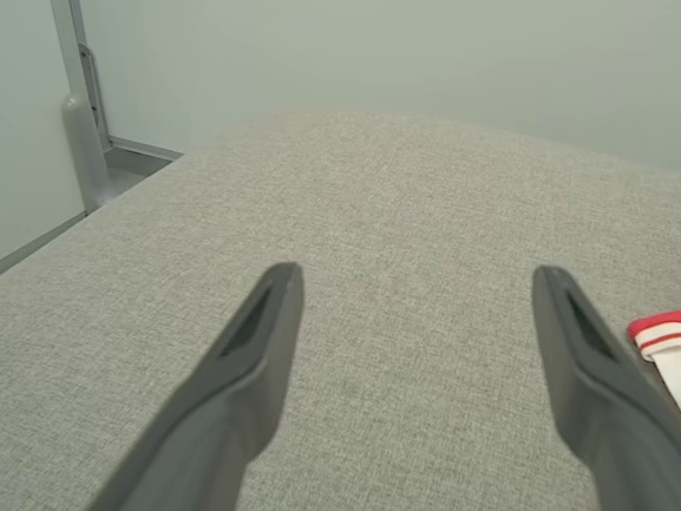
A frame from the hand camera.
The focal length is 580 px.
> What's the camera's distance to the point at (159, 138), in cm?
106.0 cm
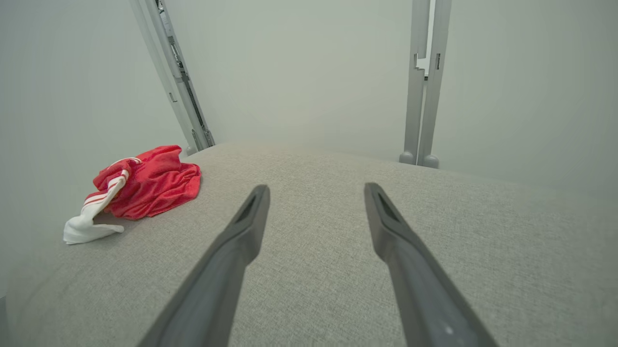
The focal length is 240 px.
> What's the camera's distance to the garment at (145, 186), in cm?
35.4 cm
